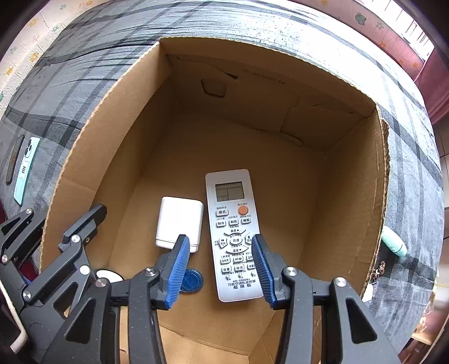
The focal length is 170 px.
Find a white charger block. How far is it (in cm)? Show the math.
Position in the image: (179, 221)
Edge pixels: (157, 221), (201, 227)
Span in pixels = √((201 − 157)² + (227 − 221)²) = 44 px
Real span ≈ 4.3 cm
Depth = focal length × real span / span in pixels = 170 × 4.3 / 44 = 16.6 cm
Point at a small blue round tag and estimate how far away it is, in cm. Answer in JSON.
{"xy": [192, 280], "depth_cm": 16.6}
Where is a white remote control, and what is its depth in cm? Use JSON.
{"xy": [232, 235], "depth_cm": 16.0}
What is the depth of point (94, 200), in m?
0.12
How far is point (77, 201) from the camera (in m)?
0.10
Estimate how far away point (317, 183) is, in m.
0.19
